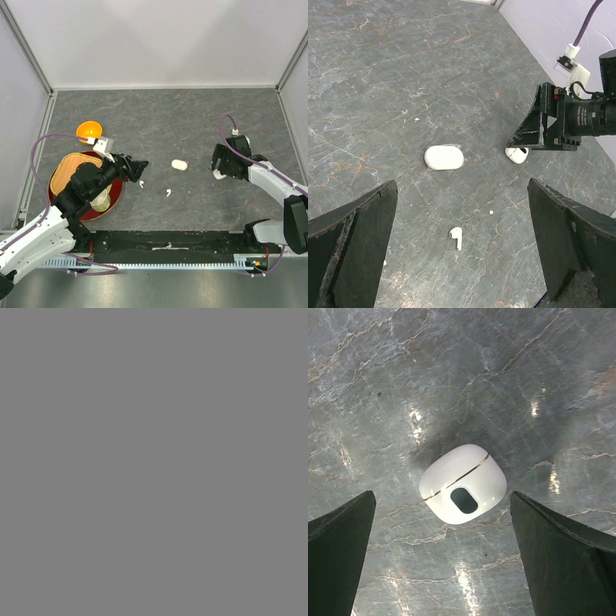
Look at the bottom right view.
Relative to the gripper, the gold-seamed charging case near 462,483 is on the right.
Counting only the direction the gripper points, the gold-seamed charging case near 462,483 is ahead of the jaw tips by 0.007 metres.
